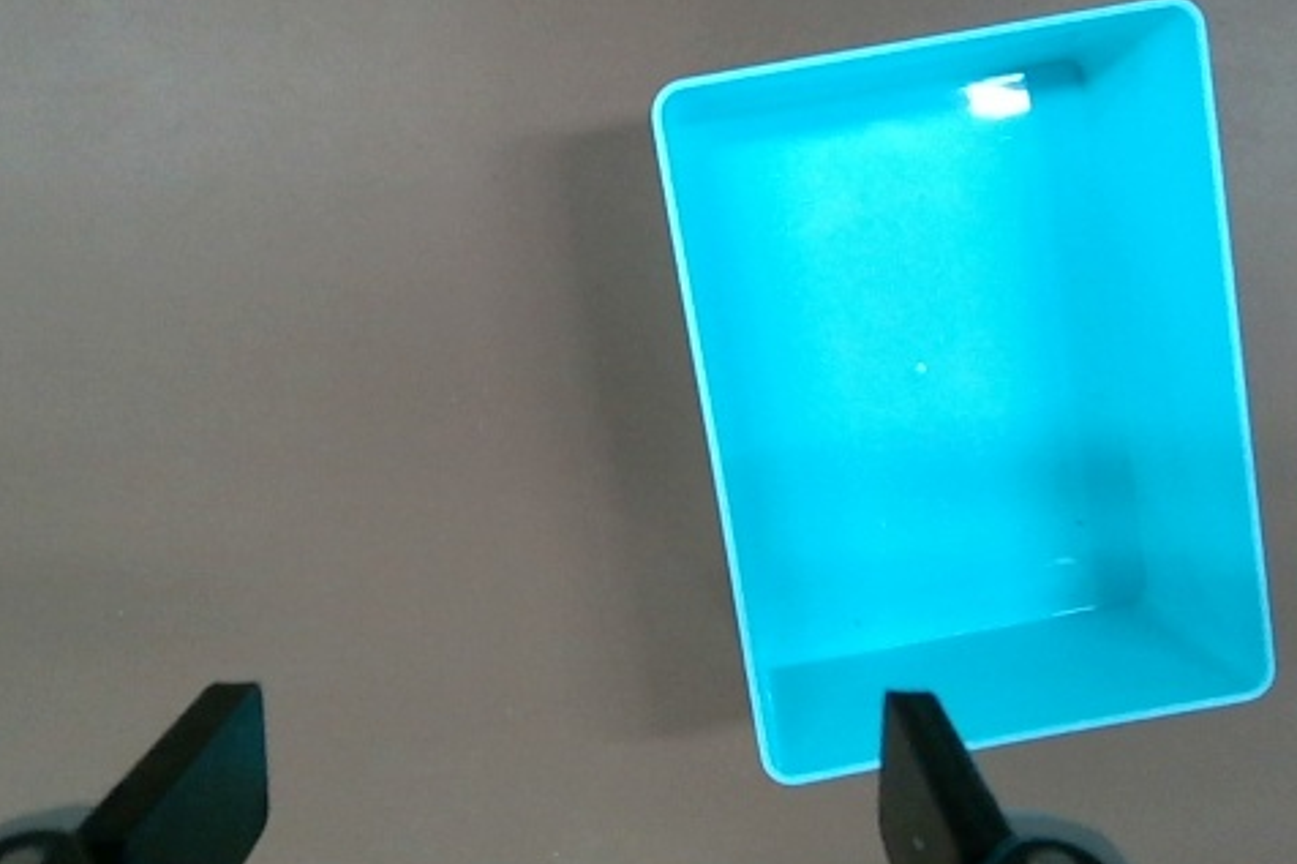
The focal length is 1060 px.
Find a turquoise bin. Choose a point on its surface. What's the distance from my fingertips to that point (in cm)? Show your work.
Where the fingertips would meet: pixel (582, 715), depth ≈ 16.4 cm
Turquoise bin: pixel (957, 265), depth ≈ 55.5 cm
Ahead = object depth - fingertip depth = 55.5 - 16.4 = 39.1 cm
Right of the fingertips ≈ 17.2 cm
Down from the fingertips ≈ -9.4 cm
Total distance = √(ahead² + right² + down²) = √(39.1² + 17.2² + (-9.4)²) = 43.7 cm
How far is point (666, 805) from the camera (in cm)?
58.4
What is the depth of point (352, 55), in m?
0.537
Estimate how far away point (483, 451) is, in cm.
56.0
